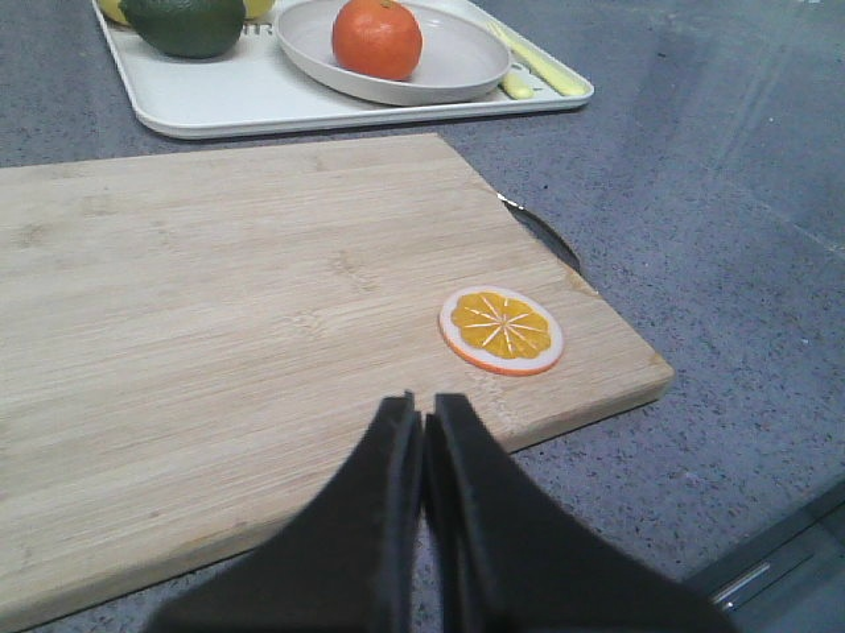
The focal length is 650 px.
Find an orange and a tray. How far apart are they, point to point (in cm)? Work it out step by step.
Orange: at (376, 38), depth: about 48.3 cm
Tray: at (244, 92), depth: about 47.9 cm
Offset in the image plane: about 10.5 cm
Depth offset = 48.3 - 47.9 = 0.4 cm
Straight-line distance = sqrt(offset in the image plane^2 + depth offset^2) = sqrt(10.5^2 + 0.4^2) = 10.5 cm
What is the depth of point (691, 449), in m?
0.288
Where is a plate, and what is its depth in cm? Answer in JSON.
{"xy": [465, 60], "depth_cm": 59.9}
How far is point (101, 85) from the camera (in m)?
0.457
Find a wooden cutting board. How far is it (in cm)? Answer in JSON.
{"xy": [215, 313], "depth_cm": 28.3}
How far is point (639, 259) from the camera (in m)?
0.399
